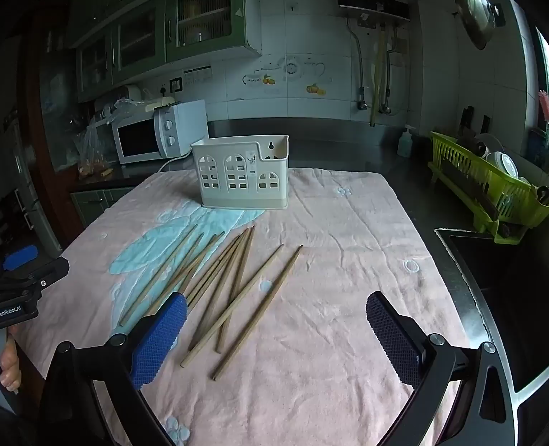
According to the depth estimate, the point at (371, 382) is 169 millimetres from the camera.
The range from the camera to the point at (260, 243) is 370 millimetres.
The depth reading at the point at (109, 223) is 446 millimetres.
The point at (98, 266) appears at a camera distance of 320 millimetres.
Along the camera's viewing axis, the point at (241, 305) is 268 millimetres out.
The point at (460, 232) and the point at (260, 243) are 480 millimetres apart.
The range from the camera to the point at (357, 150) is 948 millimetres.
